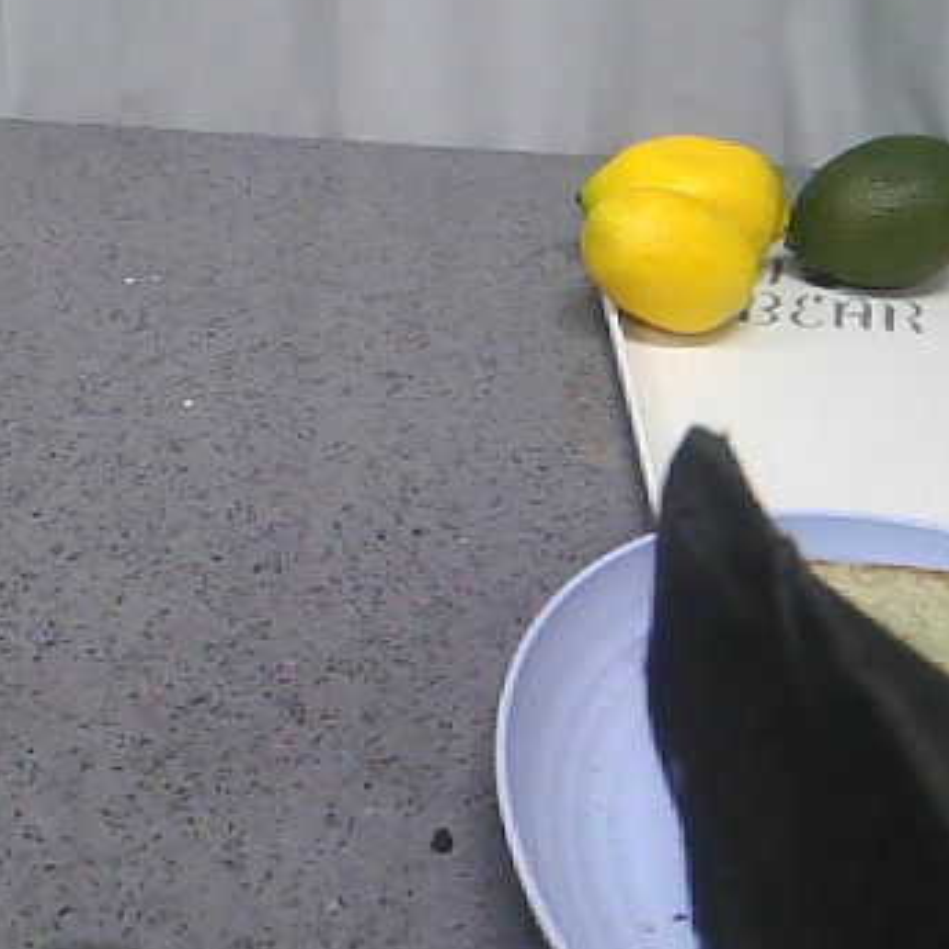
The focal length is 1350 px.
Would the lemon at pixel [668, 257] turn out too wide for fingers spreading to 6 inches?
No
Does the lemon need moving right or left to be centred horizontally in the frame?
left
